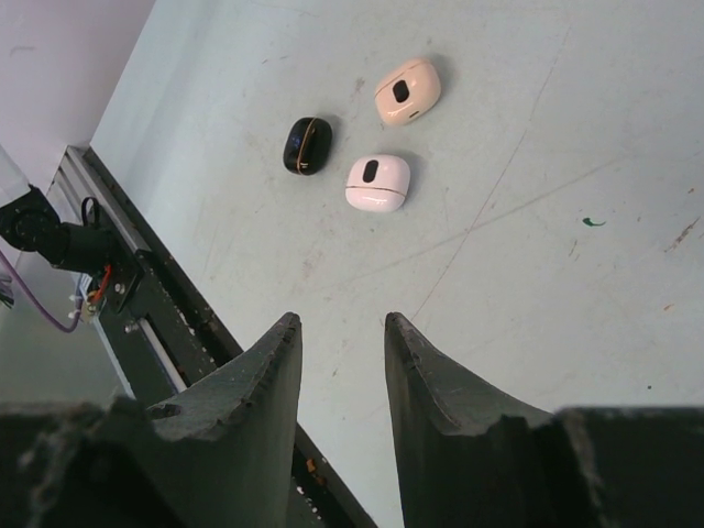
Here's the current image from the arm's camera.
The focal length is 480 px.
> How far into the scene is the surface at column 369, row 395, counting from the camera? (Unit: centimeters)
It's about 35.8 cm away.
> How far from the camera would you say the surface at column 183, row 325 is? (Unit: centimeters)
Its depth is about 51.6 cm.
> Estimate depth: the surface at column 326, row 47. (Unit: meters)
Approximately 0.461 m.
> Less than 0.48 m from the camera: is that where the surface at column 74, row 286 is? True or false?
False
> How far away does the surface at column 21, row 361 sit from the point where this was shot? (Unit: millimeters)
About 775 mm.
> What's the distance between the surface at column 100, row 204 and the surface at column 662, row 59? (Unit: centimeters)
They're about 68.5 cm apart.
